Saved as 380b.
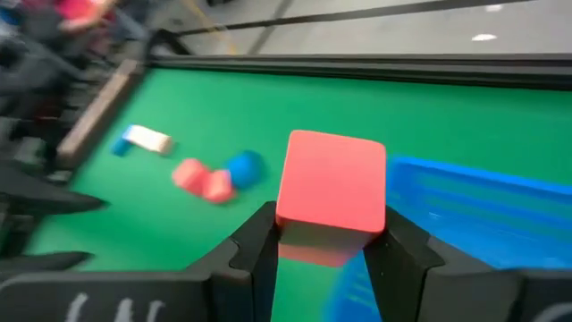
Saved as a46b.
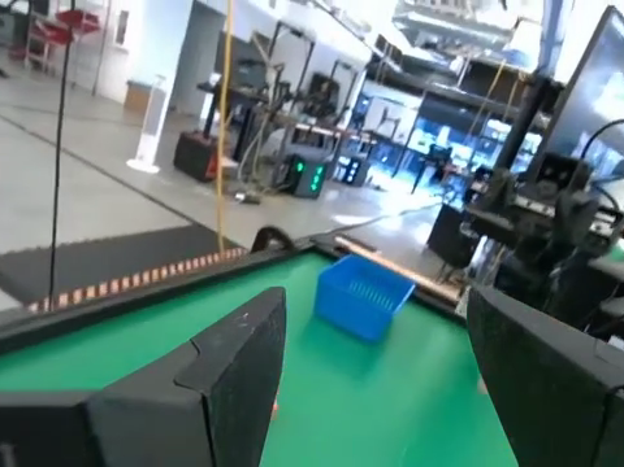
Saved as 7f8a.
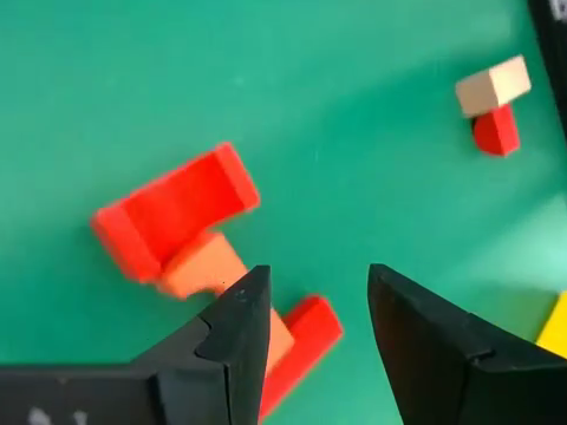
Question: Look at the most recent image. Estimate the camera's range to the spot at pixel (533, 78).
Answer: 14.8 inches

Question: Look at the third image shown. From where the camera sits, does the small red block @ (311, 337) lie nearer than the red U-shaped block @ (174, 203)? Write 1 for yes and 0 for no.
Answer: 0

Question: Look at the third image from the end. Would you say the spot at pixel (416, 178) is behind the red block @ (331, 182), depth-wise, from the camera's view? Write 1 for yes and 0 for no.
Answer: 1

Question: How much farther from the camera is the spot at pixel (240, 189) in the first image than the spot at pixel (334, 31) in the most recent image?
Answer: 3.5 inches

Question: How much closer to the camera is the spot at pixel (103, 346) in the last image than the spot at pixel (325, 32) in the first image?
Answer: 64.1 inches

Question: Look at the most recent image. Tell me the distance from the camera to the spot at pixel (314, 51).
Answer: 8.9 inches

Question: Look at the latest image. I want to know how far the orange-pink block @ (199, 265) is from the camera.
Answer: 5.9 inches

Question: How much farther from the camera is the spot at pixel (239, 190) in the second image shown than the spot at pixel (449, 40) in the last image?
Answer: 154.8 inches

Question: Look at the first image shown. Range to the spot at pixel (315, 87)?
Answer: 13.5 inches

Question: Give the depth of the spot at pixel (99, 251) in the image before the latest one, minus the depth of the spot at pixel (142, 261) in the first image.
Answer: 75.4 inches

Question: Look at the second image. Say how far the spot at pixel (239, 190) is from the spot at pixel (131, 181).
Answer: 40.3 inches

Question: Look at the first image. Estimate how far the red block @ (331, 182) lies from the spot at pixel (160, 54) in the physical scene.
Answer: 26.0 inches

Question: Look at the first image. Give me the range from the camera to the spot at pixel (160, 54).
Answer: 24.7 inches

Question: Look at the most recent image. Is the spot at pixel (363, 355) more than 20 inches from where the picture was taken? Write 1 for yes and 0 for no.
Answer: 0

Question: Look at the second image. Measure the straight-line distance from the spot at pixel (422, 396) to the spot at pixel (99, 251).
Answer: 86.3 inches

